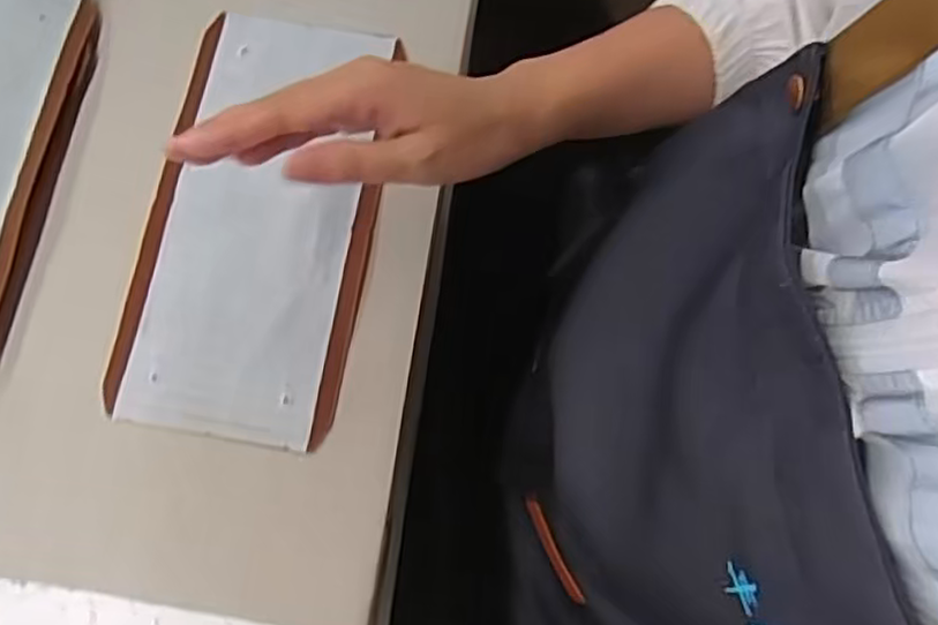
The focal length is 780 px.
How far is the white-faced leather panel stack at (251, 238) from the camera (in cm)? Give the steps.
Edges: (305, 23), (210, 436)
Real size ≈ 25.0 cm
Apparent size = √((305 − 210)² + (436 − 23)²) = 424 px
Distance = focal length × real size ÷ apparent size = 780 × 25.0 ÷ 424 = 46.0 cm
